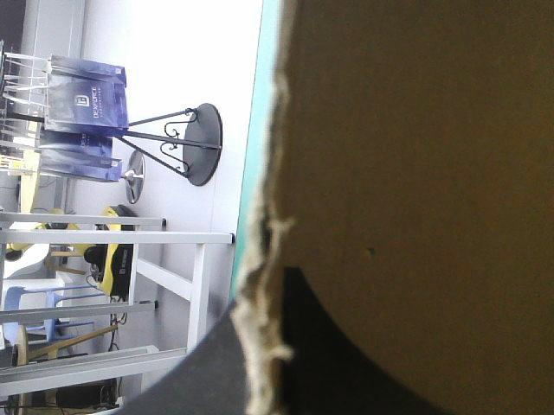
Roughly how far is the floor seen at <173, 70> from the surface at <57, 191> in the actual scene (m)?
2.07 m
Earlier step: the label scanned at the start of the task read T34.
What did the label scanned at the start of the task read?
T34
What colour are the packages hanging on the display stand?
The hanging packages are blue.
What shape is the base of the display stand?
Round and flat
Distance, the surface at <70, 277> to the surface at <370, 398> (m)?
4.13 m
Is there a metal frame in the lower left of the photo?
Yes, there is a metal frame in the lower left.
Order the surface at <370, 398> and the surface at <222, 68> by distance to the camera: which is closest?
the surface at <370, 398>
